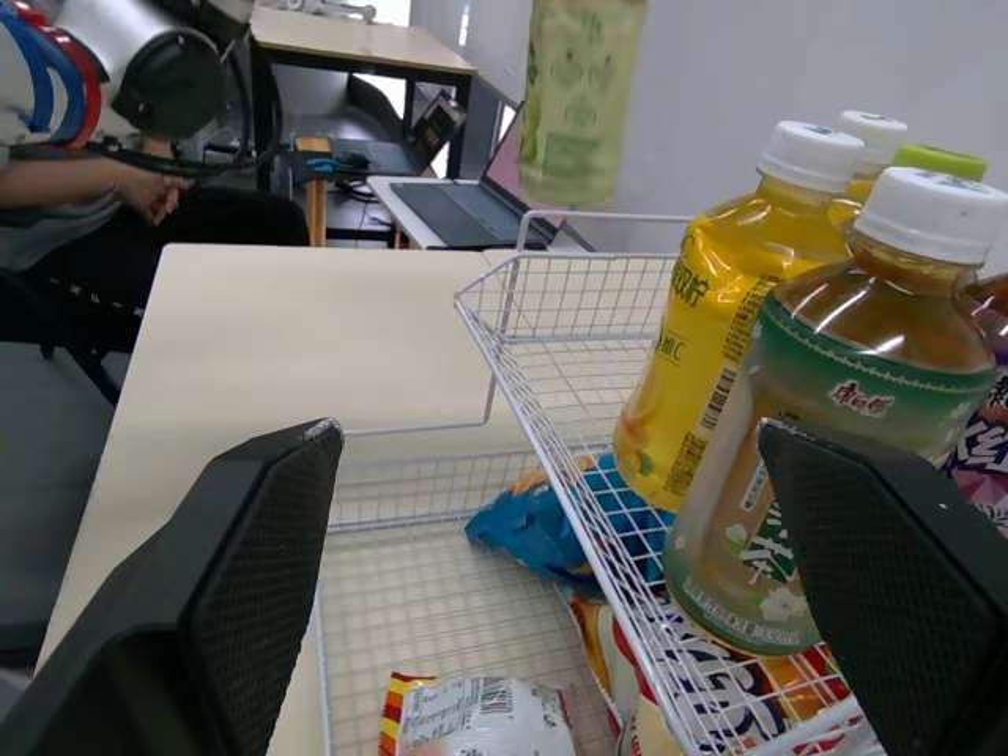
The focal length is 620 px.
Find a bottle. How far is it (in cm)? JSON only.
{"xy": [772, 235], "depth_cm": 20.6}
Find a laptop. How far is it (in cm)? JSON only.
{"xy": [474, 216], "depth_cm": 122.4}
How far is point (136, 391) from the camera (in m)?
0.488
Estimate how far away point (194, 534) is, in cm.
6.4
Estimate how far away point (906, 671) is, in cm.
6.8
